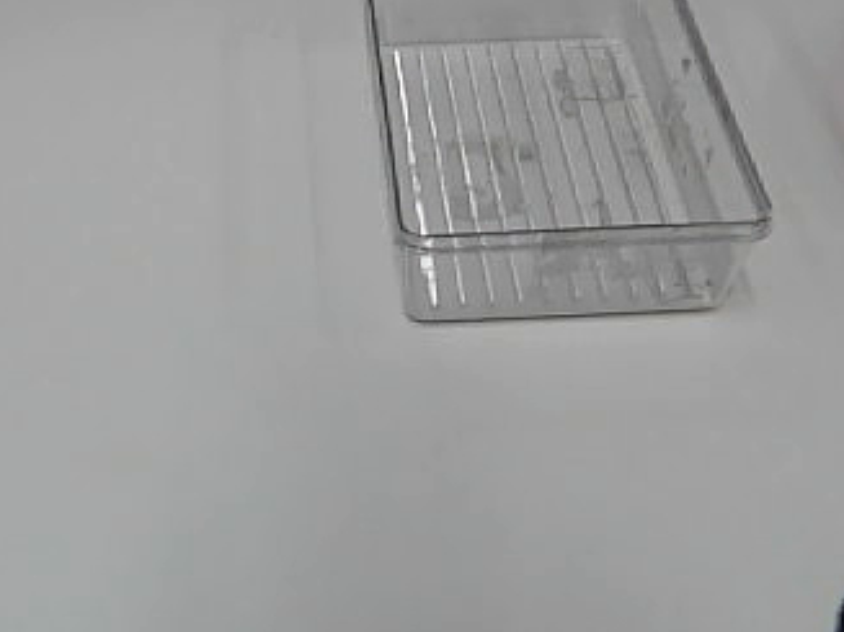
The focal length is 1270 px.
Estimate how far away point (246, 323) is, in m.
0.482
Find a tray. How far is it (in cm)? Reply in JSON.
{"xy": [563, 266], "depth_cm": 46.5}
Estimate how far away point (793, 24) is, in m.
0.605
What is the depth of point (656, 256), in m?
0.460
